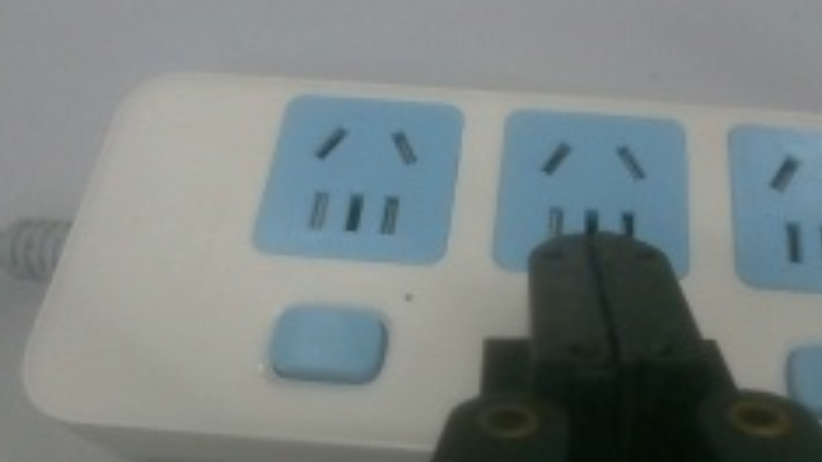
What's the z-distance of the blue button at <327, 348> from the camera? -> 12.3 cm
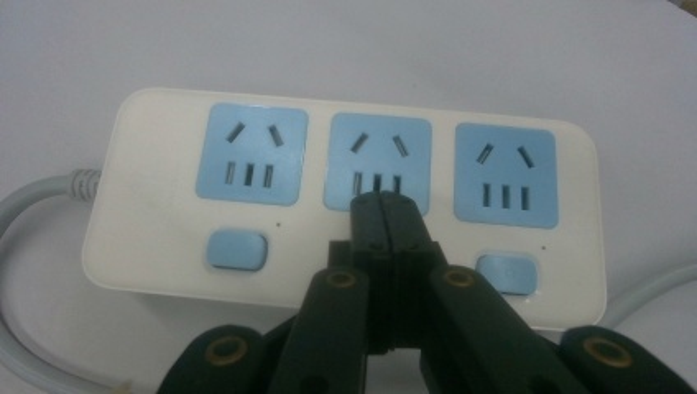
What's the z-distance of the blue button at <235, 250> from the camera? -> 10.6 cm
